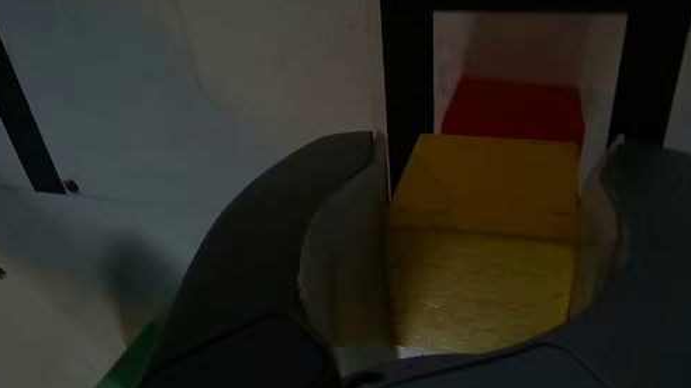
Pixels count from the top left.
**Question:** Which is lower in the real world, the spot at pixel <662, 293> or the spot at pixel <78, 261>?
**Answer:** The spot at pixel <78, 261>

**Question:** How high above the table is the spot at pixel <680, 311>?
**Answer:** About 12.8 cm

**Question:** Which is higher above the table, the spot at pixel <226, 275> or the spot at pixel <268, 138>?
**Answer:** The spot at pixel <226, 275>

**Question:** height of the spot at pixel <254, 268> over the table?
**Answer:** About 12.7 cm

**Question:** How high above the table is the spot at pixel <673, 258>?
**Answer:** About 11.9 cm

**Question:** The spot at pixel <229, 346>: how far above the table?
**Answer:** About 14.0 cm

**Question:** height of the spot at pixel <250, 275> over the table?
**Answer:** About 12.8 cm

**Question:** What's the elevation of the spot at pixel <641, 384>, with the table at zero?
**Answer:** About 14.0 cm

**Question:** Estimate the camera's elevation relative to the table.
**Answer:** About 18.5 cm

